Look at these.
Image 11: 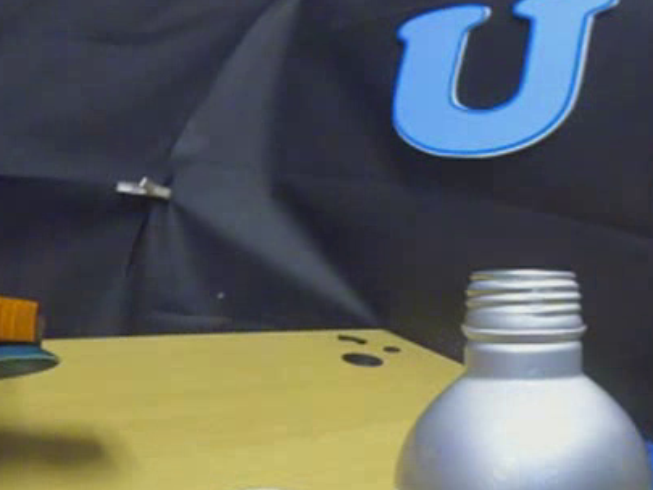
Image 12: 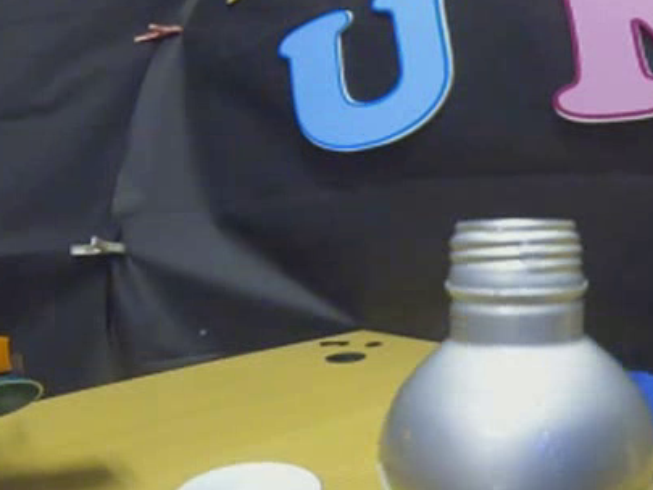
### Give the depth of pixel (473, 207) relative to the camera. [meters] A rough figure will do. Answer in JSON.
{"value_m": 0.54}

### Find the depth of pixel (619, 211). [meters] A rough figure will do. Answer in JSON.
{"value_m": 0.40}

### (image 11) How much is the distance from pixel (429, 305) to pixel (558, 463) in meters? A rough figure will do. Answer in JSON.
{"value_m": 0.56}

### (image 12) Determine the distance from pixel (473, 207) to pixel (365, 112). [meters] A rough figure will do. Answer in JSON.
{"value_m": 0.22}

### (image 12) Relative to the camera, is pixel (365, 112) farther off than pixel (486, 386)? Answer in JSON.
{"value": true}

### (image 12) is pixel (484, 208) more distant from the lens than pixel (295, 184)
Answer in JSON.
{"value": false}

